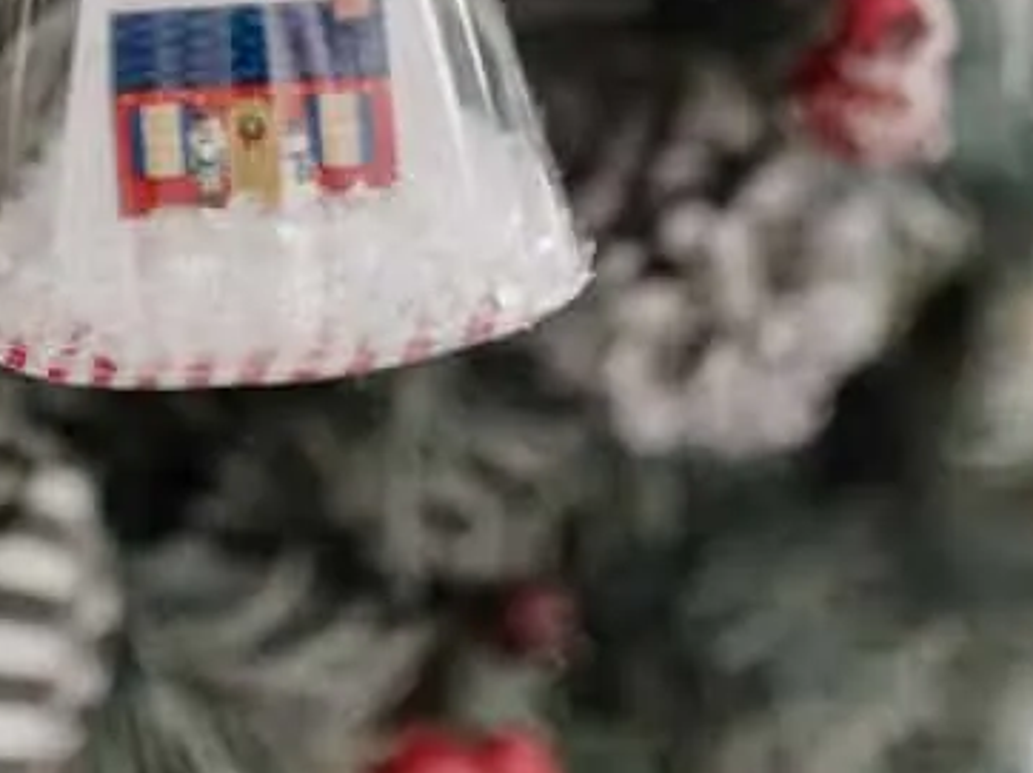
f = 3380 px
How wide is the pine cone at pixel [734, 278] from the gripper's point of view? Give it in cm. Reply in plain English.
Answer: 5.4 centimetres, roughly.
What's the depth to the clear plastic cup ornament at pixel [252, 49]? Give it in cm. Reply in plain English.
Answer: 39.1 centimetres from the camera.
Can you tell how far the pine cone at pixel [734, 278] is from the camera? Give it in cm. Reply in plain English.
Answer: The depth is 50.4 centimetres.
